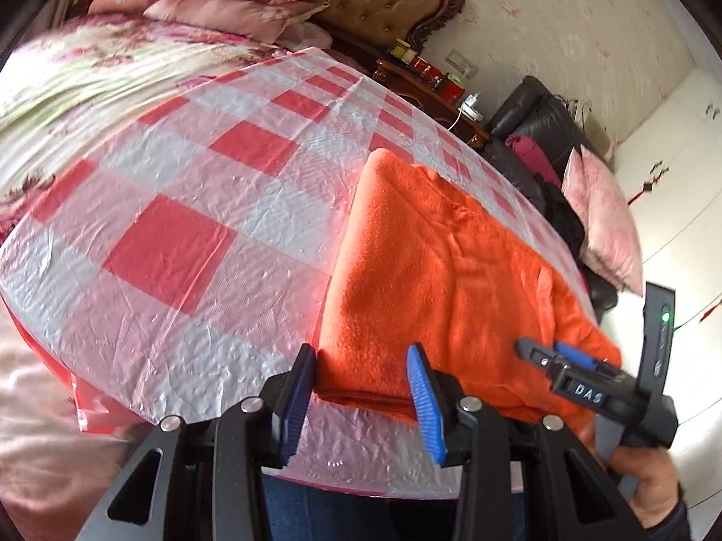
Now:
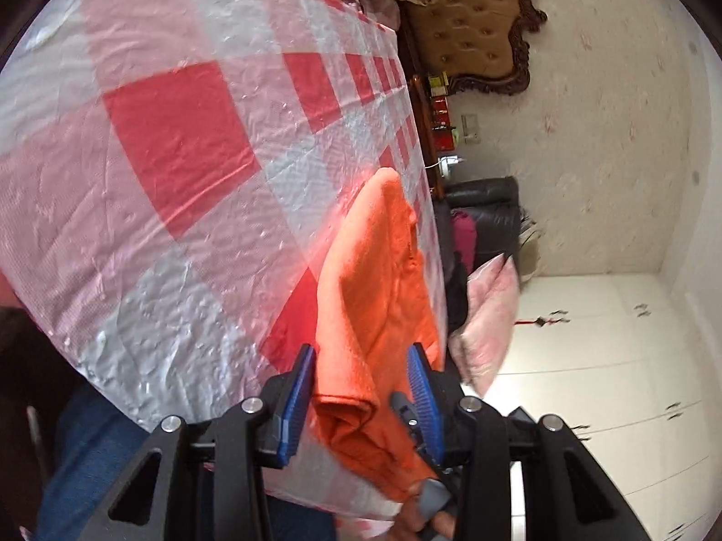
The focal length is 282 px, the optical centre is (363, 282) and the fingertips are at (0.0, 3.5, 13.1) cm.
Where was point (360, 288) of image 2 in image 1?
[388, 270]
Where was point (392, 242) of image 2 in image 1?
[420, 207]
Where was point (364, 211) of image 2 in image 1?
[362, 201]
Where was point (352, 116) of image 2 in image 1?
[311, 137]
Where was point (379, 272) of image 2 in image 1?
[414, 242]
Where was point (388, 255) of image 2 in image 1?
[420, 221]
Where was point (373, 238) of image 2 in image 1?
[381, 218]
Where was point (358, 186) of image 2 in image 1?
[355, 183]
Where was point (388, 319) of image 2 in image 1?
[458, 276]
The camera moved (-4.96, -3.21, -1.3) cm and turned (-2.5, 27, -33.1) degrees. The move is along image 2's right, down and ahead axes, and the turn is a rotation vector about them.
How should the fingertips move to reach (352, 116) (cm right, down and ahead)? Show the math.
Same point in image 1: (311, 137)
Lens distortion: too large to triangulate
Estimated depth ~ 20.8 cm
Right of the camera ~ -1.0 cm
Down from the camera ~ -14.1 cm
Offset = (right, down, depth) - fingertips = (-1.0, -14.1, 20.8) - (0.0, 3.5, 13.1) = (-1.0, -17.6, 7.7) cm
Between the fingers? no
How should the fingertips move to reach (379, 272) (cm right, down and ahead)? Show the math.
Same point in image 1: (414, 242)
Lens distortion: small
Corrected for the turn = (414, 242) rotated by (2.5, -27, 33.1) degrees = (304, 226)
Shift in x = 304 - 379 = -75 px
Pixels from centre = 304 - 363 = -59 px
Depth = (focal length * move right - pixels from centre * move ahead) / shift = (282 * (-4.96) - (-59) * (-1.3)) / (-75) = (-1398.72 - 76.7) / (-75) = -1475.42 / (-75) = 19.7 cm
Right of the camera = (x - centre x) * depth / focal length = (379 - 363) * 19.7 / 282 = 1.1 cm
Down from the camera = (y - centre y) * depth / focal length = (272 - 282) * 19.7 / 282 = -0.7 cm
Offset = (right, down, depth) - fingertips = (1.1, -0.7, 19.7) - (0.0, 3.5, 13.1) = (1.1, -4.2, 6.6) cm
Between the fingers? no
